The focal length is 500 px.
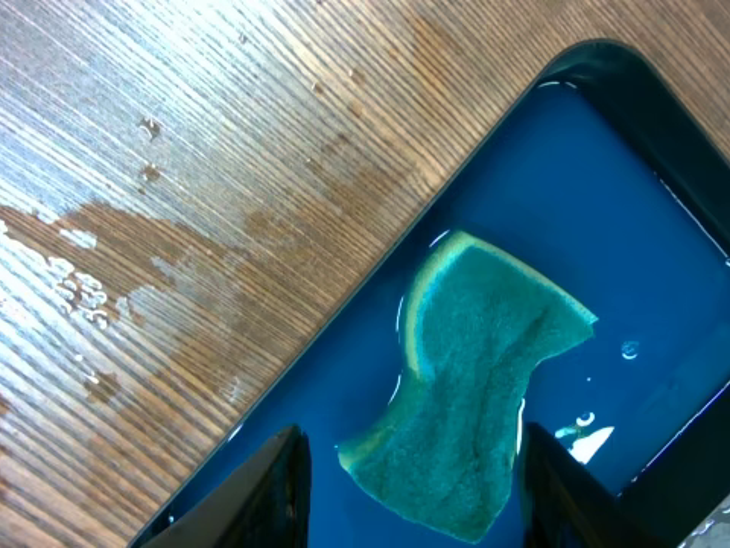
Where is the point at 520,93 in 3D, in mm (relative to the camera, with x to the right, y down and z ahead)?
(64, -74, 197)

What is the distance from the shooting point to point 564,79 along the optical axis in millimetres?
190

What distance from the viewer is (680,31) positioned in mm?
195

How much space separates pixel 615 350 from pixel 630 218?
2.45 inches

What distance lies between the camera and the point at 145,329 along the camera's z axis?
21.0 cm

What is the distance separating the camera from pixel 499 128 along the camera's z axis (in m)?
0.20

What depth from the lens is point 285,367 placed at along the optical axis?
0.713 ft

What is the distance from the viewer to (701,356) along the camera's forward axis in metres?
0.22

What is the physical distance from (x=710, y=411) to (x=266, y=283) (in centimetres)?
21.9

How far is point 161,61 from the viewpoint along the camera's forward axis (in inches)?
7.42

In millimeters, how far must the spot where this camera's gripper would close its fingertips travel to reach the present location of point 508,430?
118

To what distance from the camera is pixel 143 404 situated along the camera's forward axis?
21.7 centimetres

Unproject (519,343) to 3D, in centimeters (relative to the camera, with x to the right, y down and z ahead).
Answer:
(6.0, 2.7, 18.7)

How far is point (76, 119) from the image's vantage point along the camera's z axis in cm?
19.1

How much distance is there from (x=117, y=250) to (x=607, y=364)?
21.7 cm

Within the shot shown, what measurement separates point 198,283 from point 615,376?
0.629 feet

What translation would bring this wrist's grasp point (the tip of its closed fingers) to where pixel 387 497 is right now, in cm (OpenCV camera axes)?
(0.1, 5.7, 10.6)

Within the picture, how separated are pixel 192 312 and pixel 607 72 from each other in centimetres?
18.5

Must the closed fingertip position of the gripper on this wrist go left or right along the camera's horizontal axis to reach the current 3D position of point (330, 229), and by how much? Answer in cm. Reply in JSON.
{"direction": "left", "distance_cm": 2.2}

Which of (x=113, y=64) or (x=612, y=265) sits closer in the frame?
(x=113, y=64)

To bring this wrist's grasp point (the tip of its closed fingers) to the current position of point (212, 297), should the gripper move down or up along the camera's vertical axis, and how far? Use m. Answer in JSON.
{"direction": "up", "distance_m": 0.024}

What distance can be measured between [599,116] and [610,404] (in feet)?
0.44

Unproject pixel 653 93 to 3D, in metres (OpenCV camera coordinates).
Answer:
(0.101, -0.063, 0.162)

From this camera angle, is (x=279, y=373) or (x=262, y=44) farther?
(x=279, y=373)
